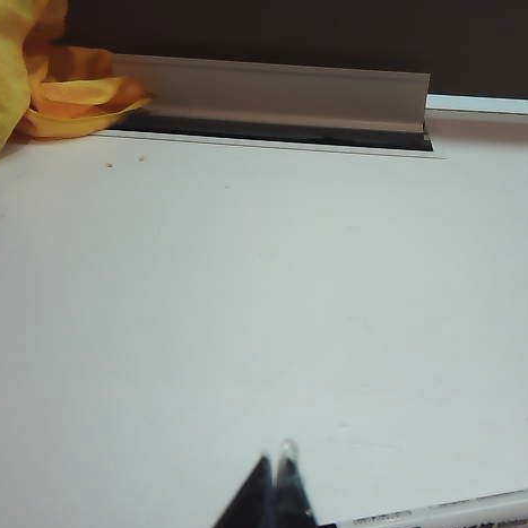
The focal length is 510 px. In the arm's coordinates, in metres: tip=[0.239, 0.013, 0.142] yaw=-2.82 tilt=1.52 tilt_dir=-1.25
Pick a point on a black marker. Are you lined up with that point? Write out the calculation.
Black marker: pixel (474, 519)
Spot straight below the gripper: below the picture
Error right in the picture ≈ 0.071 m
Error up in the picture ≈ 0.066 m
Picture right, in the arm's axes = (cos(yaw), sin(yaw)) = (cos(-2.82), sin(-2.82)) = (-0.949, -0.316)
Picture up, in the arm's axes = (-sin(yaw), cos(yaw)) = (0.316, -0.949)
Move = error right * picture right + error up * picture up = 0.071 * (-0.949, -0.316) + 0.066 * (0.316, -0.949) = (-0.047, -0.085) m
New position = tip + move = (0.239, 0.013) + (-0.047, -0.085) = (0.192, -0.072) m
Distance to move = sqrt((-0.047)^2 + (-0.085)^2) = 0.097 m
Lined up (within 0.02 m)? 0.097 >= 0.02, so no
